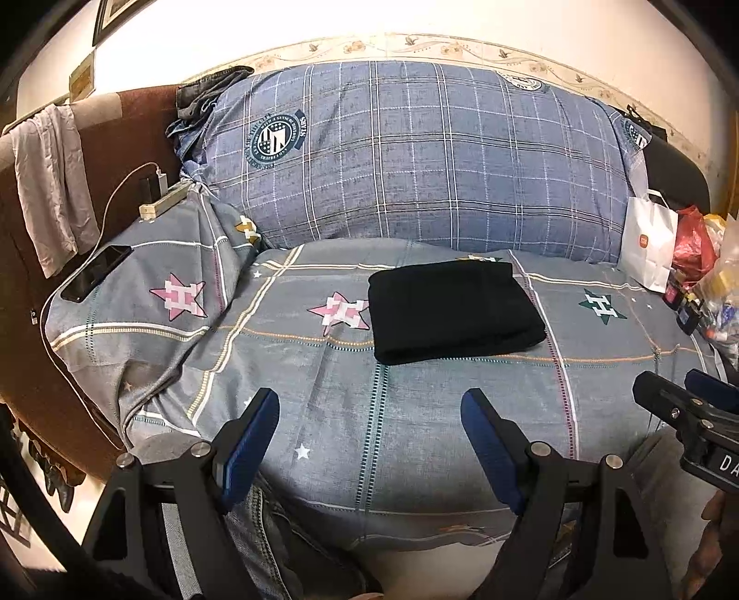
The point at (229, 238) is at a depth of 53.9cm.
Of the point at (366, 423) and the point at (375, 109), the lower depth value goes to the point at (366, 423).
Measured from the camera, the point at (149, 205) is 47.9cm away.
The actual distance between the point at (366, 423) and the point at (375, 109) is close to 60.6cm.
Depth comparison of the point at (301, 198) and the point at (136, 428): the farther is the point at (301, 198).
